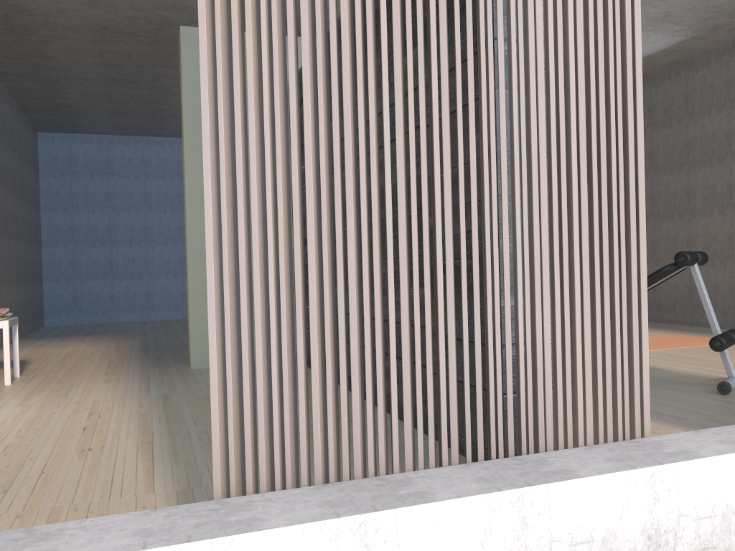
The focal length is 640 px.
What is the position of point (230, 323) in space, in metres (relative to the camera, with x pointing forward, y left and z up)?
(1.28, 0.28, -0.10)

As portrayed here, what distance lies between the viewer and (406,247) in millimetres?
1420

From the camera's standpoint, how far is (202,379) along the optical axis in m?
4.22

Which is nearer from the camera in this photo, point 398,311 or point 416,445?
point 416,445

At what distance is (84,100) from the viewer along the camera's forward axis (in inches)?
294

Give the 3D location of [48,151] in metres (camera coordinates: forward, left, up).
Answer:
(9.10, 4.56, 1.77)

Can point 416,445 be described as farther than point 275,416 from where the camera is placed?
Yes

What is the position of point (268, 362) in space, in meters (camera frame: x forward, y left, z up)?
(1.34, 0.21, -0.18)

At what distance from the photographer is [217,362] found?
1276mm

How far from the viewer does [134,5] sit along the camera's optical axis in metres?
4.87

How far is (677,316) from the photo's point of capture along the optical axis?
6.82m

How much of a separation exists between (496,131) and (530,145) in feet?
1.86

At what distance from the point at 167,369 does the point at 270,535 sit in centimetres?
384

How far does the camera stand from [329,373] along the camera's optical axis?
4.44 feet

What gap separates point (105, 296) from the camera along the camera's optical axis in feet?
30.7

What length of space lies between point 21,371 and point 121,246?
193 inches

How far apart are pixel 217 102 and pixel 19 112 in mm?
7664

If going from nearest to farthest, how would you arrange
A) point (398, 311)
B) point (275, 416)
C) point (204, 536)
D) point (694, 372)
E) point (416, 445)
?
point (204, 536) → point (275, 416) → point (416, 445) → point (398, 311) → point (694, 372)

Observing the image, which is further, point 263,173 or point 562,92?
point 562,92

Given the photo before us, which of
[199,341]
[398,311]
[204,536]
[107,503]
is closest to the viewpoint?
[204,536]

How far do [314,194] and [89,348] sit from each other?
556cm

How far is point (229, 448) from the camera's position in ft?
4.23

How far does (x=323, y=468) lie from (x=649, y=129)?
691cm
